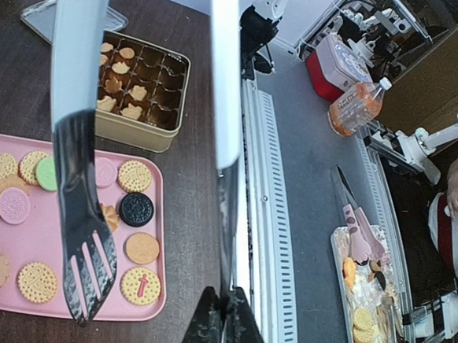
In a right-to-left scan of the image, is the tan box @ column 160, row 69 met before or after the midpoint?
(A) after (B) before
A

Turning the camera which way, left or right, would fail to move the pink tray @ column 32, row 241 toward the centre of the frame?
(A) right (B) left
A

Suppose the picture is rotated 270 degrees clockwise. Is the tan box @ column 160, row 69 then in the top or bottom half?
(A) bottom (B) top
A

